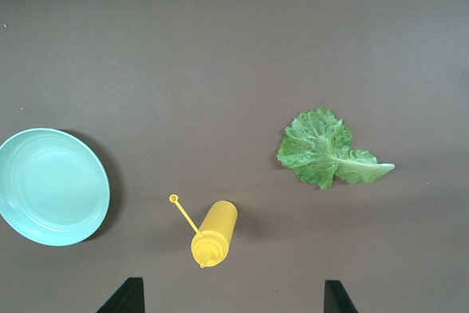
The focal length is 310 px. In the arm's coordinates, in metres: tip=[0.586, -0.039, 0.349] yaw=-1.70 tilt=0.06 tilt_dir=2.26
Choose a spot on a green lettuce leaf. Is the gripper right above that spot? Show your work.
Green lettuce leaf: at (314, 149)
Spot straight below the gripper: (257, 176)
Offset right in the picture ≈ 0.090 m
Offset up in the picture ≈ 0.044 m
Picture right, in the arm's axes = (cos(yaw), sin(yaw)) = (cos(-1.70), sin(-1.70)) = (-0.129, -0.992)
Picture up, in the arm's axes = (-sin(yaw), cos(yaw)) = (0.992, -0.129)
Move = offset right * picture right + offset up * picture up = 0.090 * (-0.129, -0.992) + 0.044 * (0.992, -0.129) = (0.032, -0.095) m
New position = tip + move = (0.586, -0.039) + (0.032, -0.095) = (0.618, -0.134) m
Length of the move = sqrt(0.032^2 + (-0.095)^2) = 0.100 m
Lined up (within 0.02 m)? 0.100 >= 0.02, so no
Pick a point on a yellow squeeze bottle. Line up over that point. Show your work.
Yellow squeeze bottle: at (213, 236)
Spot straight below the gripper: (257, 176)
Offset right in the picture ≈ -0.052 m
Offset up in the picture ≈ -0.053 m
Picture right, in the arm's axes = (cos(yaw), sin(yaw)) = (cos(-1.70), sin(-1.70)) = (-0.129, -0.992)
Picture up, in the arm's axes = (-sin(yaw), cos(yaw)) = (0.992, -0.129)
Move = offset right * picture right + offset up * picture up = -0.052 * (-0.129, -0.992) + (-0.053) * (0.992, -0.129) = (-0.046, 0.058) m
New position = tip + move = (0.586, -0.039) + (-0.046, 0.058) = (0.540, 0.019) m
Length of the move = sqrt((-0.046)^2 + 0.058^2) = 0.074 m
Lined up to begin with (within 0.02 m)? 0.074 >= 0.02, so no
